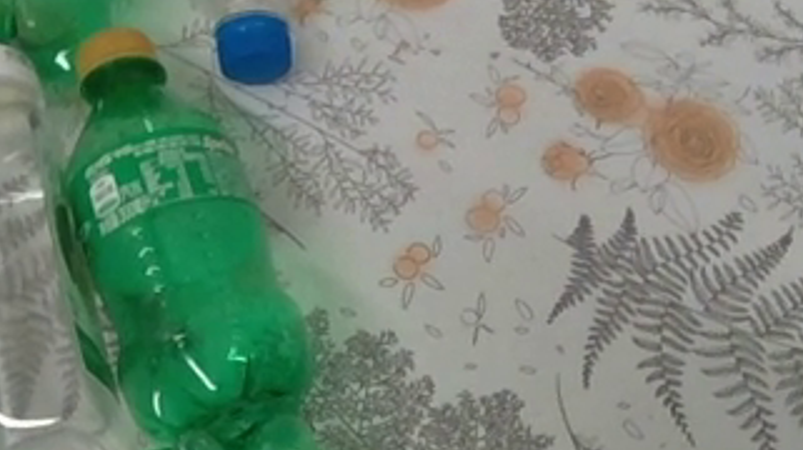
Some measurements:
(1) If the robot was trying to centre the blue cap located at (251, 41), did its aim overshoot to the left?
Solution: no
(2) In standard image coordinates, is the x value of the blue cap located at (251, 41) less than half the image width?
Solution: yes
